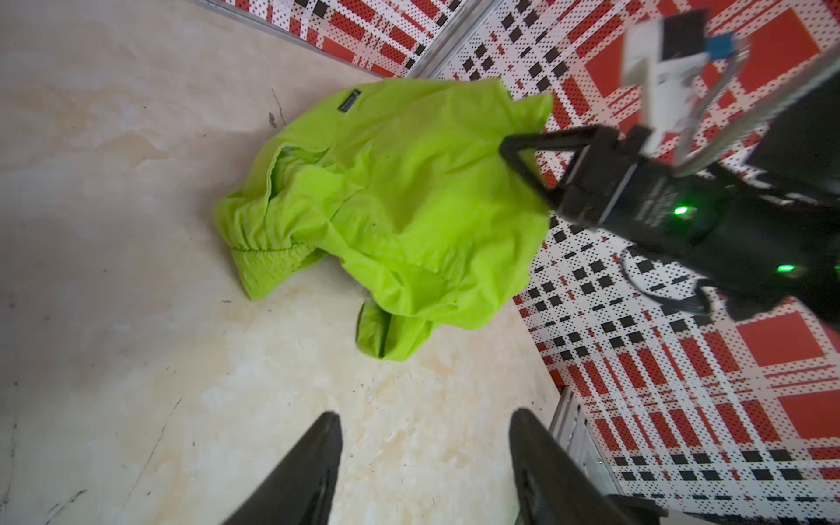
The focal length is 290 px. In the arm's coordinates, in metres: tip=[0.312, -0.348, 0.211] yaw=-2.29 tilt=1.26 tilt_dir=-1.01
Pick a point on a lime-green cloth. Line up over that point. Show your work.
Lime-green cloth: at (386, 184)
Spot straight below the gripper: (237, 480)
Error right in the image ≈ 0.015 m
Error up in the image ≈ 0.191 m
Image right, in the arm's axes = (cos(yaw), sin(yaw)) = (cos(-2.29), sin(-2.29)) = (-0.659, -0.752)
Image up, in the arm's axes = (-sin(yaw), cos(yaw)) = (0.752, -0.659)
Move = error right × image right + error up × image up = 0.015 × (-0.659, -0.752) + 0.191 × (0.752, -0.659) = (0.134, -0.137) m
Goal = tip + move = (0.312, -0.348) + (0.134, -0.137) = (0.446, -0.485) m
Length of the move = √(0.134² + (-0.137)²) = 0.192 m
Lined up before the move (within 0.02 m)? 0.192 ≥ 0.02, so no
